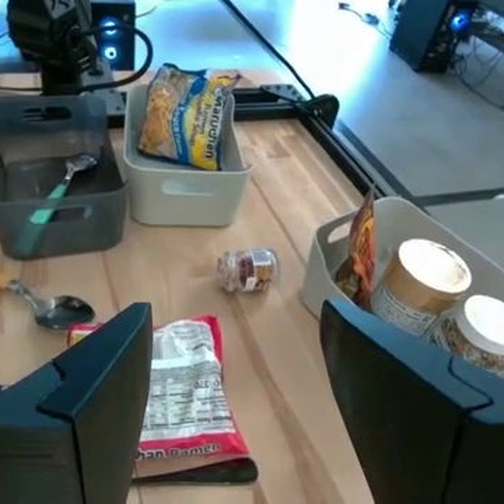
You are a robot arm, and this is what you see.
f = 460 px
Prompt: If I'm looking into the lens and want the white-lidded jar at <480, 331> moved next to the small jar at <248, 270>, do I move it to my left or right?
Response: right

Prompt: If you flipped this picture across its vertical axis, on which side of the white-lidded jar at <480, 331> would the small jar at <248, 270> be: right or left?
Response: right

